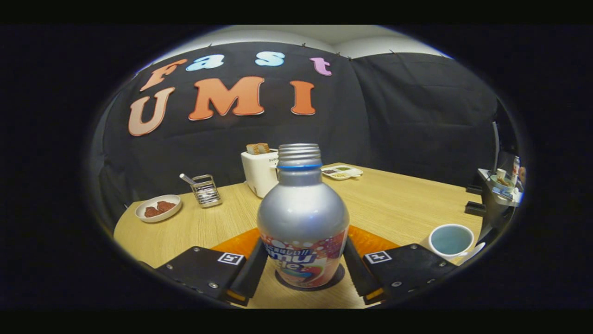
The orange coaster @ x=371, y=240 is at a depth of 95 millimetres.
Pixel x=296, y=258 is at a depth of 86 millimetres.
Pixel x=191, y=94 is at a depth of 412 millimetres.
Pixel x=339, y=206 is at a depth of 95 millimetres.
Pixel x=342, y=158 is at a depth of 735 millimetres.
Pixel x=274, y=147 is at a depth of 591 millimetres.
